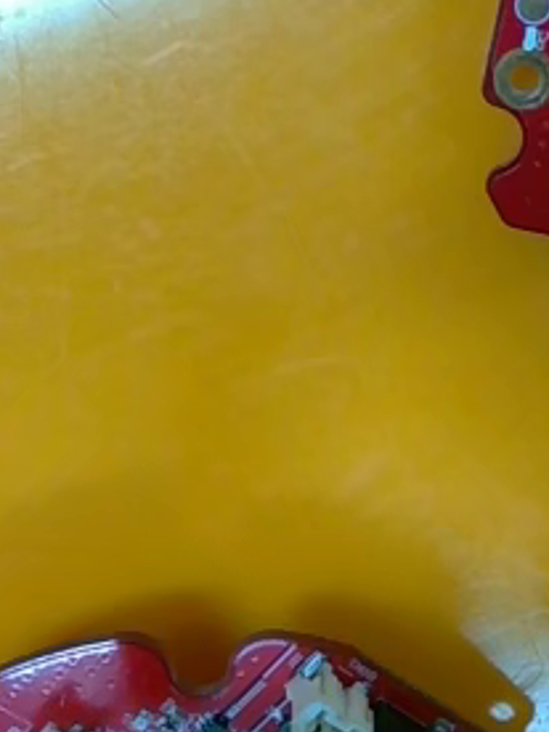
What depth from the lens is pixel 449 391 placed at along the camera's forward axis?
115 millimetres

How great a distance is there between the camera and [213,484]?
0.123 metres

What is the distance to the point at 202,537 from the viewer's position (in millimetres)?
126

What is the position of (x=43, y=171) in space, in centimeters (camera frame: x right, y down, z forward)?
(-2.5, -2.1, 11.5)

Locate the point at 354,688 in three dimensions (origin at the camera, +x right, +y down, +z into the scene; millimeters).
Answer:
(9, 37, 119)

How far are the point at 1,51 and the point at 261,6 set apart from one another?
1.11 inches

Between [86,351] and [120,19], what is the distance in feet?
0.120

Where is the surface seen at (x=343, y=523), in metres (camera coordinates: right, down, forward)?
(0.008, 0.018, 0.122)

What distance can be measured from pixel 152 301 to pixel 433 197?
0.109 ft

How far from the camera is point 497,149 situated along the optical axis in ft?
0.346

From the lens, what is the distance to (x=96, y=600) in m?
0.131

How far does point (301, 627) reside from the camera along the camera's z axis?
0.128 meters

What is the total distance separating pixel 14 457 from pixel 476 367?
0.055 metres

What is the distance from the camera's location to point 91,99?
11.1 centimetres

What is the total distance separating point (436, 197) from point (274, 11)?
0.082 feet

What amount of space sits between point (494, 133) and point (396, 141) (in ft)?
0.033

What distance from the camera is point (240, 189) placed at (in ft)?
0.366

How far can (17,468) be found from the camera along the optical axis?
0.127 m
